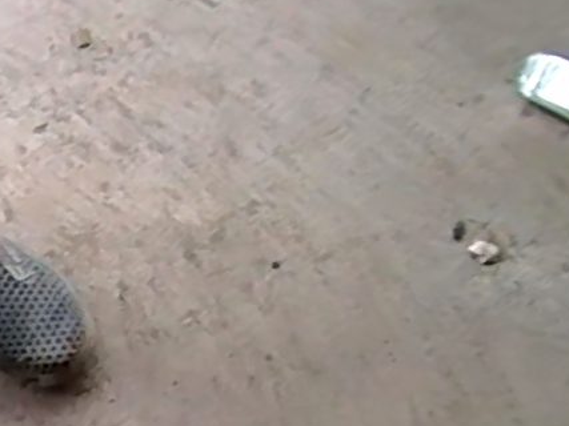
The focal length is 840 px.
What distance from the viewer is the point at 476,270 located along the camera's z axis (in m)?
0.819

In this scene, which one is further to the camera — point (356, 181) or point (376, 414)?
point (356, 181)

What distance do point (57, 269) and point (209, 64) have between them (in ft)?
0.921

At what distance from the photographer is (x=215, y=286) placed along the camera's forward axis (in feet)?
2.679

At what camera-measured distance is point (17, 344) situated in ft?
2.455

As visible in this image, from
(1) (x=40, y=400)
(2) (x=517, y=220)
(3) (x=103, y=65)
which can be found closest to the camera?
(1) (x=40, y=400)

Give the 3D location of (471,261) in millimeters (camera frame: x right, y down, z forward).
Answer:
(181, 47, 823)

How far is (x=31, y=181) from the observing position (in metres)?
0.862

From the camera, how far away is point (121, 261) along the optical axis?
2.715 feet

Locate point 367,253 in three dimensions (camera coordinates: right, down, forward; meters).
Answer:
(0.080, 0.040, 0.823)

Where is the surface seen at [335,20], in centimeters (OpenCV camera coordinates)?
(5.6, -21.3, 93.6)

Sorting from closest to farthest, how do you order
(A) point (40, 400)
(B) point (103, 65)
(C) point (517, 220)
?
(A) point (40, 400) < (C) point (517, 220) < (B) point (103, 65)

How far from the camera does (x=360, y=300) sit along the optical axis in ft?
2.652

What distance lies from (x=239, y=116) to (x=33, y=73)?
0.772 ft

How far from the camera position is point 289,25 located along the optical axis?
3.113 feet

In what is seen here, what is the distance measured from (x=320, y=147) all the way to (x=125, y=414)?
33.6cm

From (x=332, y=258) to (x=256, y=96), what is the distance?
0.204 meters

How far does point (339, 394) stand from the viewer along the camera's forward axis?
0.777 metres

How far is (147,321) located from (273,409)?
0.477 ft

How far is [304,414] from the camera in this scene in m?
0.769

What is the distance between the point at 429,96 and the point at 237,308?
308 mm

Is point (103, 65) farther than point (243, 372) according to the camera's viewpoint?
Yes
